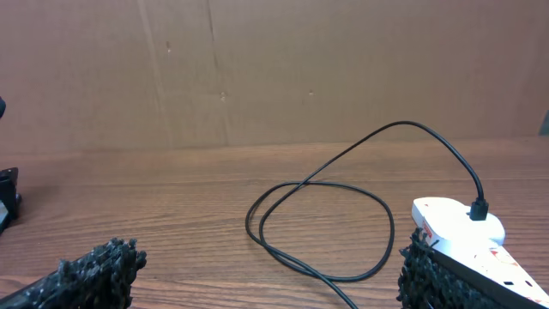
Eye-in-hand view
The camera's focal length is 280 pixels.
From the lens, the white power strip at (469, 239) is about 11 in away.
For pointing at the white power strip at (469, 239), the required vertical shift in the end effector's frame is down.
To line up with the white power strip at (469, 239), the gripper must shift right.
